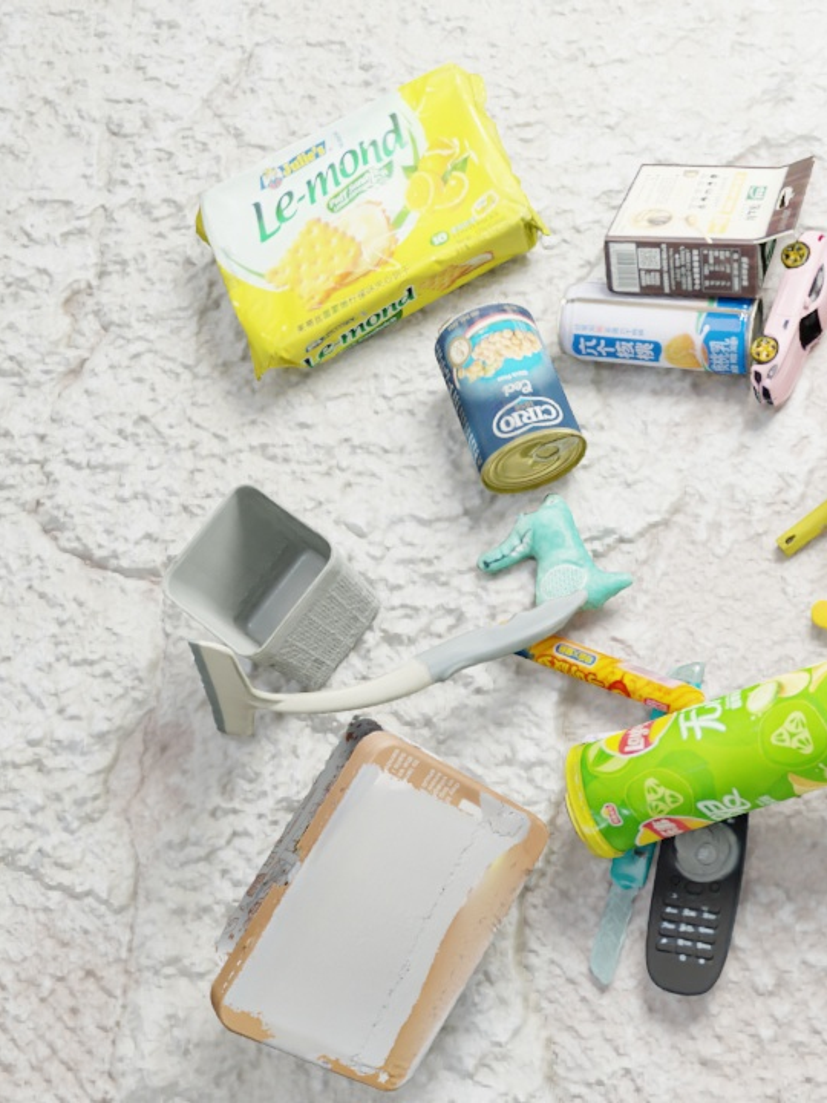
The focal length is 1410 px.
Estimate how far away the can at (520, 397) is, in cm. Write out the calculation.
Endpoints: (476, 308), (543, 484)
Physical span ≈ 12.8 cm
Apparent span = √((543 − 476)² + (484 − 308)²) = 188 px
Distance = focal length × physical span / apparent span = 1410 × 12.8 / 188 = 96.0 cm
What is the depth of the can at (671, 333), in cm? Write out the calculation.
Endpoints: (560, 315), (754, 337)
Physical span ≈ 13.3 cm
Apparent span = √((754 − 560)² + (337 − 315)²) = 195 px
Distance = focal length × physical span / apparent span = 1410 × 13.3 / 195 = 96.2 cm
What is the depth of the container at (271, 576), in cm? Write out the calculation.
Endpoints: (197, 532), (349, 652)
Physical span ≈ 12.7 cm
Apparent span = √((349 − 197)² + (652 − 532)²) = 194 px
Distance = focal length × physical span / apparent span = 1410 × 12.7 / 194 = 92.3 cm
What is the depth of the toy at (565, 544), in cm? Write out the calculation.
Endpoints: (519, 518), (599, 607)
Physical span ≈ 8.0 cm
Apparent span = √((599 − 519)² + (607 − 518)²) = 120 px
Distance = focal length × physical span / apparent span = 1410 × 8.0 / 120 = 94.0 cm
